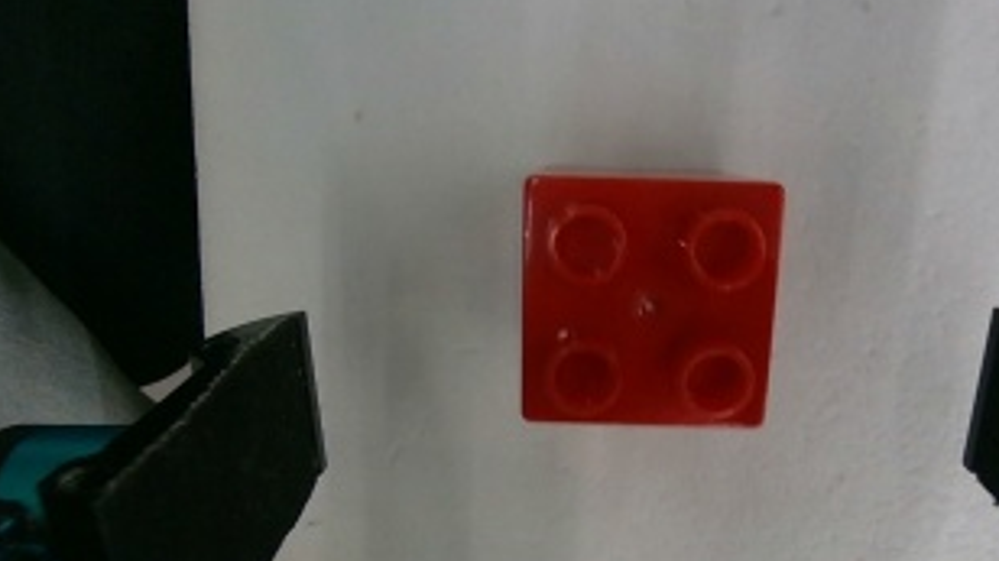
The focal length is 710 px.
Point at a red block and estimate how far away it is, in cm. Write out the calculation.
Location: (650, 299)
Opposite edges: (523, 297), (773, 304)
Apparent span = sqrt((773 - 523)**2 + (304 - 297)**2) = 250 px
Actual span ~ 3.1 cm
Distance = focal length * actual span / apparent span = 710 * 3.1 / 250 = 8.8 cm
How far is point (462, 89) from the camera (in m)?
0.120
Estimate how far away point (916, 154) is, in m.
0.125
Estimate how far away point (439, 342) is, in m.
0.129
